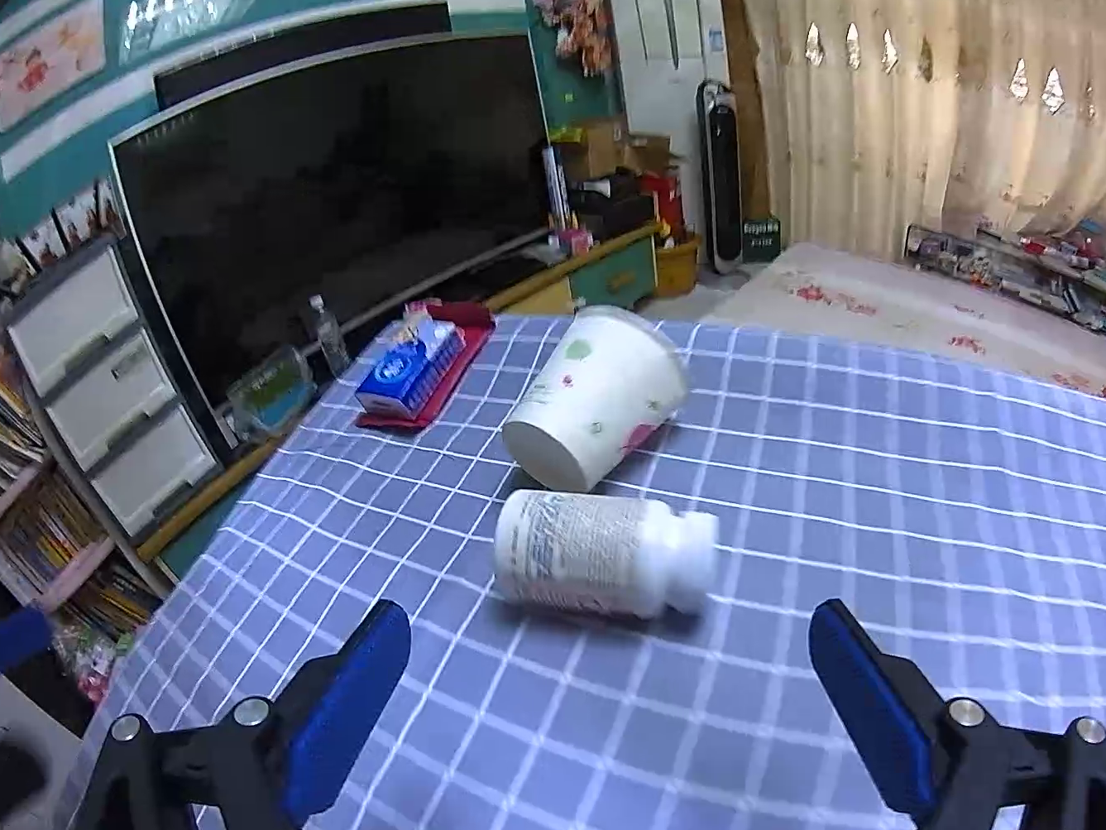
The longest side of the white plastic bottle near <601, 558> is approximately 87 millimeters.
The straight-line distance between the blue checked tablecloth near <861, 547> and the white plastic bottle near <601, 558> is 125 millimeters.
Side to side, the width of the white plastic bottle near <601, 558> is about 48 millimeters.
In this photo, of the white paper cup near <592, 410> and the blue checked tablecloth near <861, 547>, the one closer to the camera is the blue checked tablecloth.
